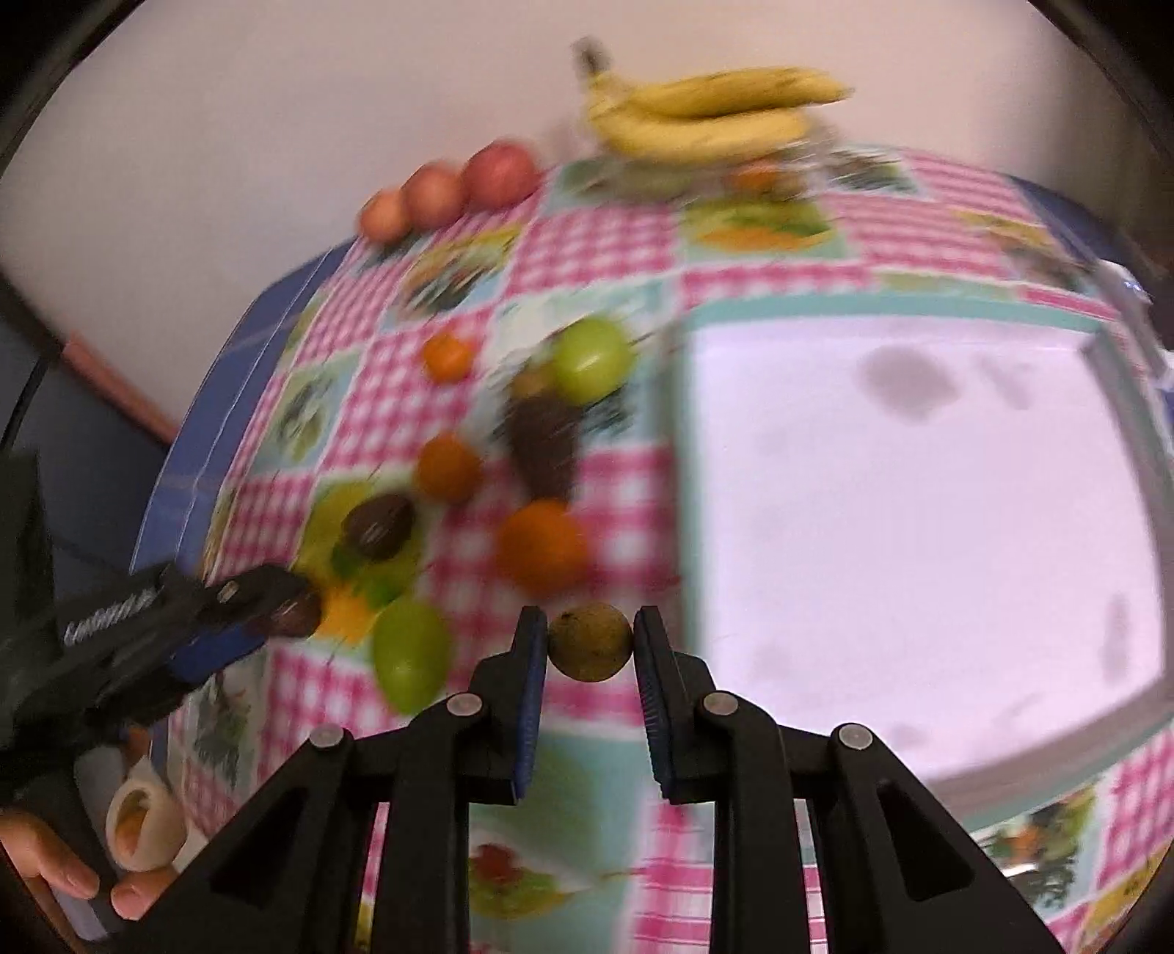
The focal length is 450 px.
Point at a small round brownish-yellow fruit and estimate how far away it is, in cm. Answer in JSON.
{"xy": [588, 647], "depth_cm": 11.7}
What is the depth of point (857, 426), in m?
0.175
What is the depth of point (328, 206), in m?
0.437
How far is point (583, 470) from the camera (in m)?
0.213
